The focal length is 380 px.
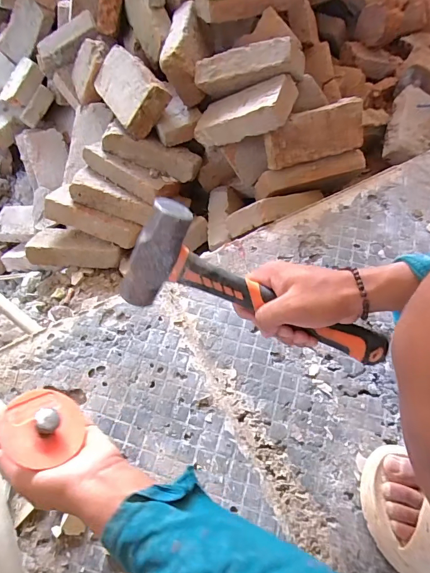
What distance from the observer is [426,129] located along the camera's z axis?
78.6 cm

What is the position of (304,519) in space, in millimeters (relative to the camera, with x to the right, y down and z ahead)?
(103, 270, 442)

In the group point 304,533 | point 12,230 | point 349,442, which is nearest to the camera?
point 304,533

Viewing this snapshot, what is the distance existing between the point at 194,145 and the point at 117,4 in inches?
14.21

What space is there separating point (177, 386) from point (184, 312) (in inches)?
4.41

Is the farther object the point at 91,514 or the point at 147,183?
the point at 147,183

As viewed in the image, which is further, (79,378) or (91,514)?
(79,378)

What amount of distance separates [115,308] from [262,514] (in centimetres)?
33.6

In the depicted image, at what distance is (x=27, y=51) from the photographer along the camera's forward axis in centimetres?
98.6

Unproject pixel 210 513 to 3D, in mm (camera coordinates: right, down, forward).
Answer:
(-4, 185, 305)

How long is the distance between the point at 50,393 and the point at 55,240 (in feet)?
1.570

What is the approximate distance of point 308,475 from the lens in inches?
18.20

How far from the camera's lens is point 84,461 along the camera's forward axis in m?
0.332

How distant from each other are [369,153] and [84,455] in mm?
783

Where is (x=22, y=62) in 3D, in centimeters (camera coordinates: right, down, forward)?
(-51.4, -59.6, 97.9)

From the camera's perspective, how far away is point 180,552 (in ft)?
0.906

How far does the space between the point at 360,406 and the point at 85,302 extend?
0.498 meters

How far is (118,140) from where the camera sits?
73.2 cm

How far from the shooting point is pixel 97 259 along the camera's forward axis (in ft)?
2.455

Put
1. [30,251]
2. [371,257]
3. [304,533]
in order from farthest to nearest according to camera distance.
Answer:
[30,251]
[371,257]
[304,533]

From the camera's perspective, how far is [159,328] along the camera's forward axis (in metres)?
0.551

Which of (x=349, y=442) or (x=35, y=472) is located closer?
(x=35, y=472)

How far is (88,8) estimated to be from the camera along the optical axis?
87.4cm
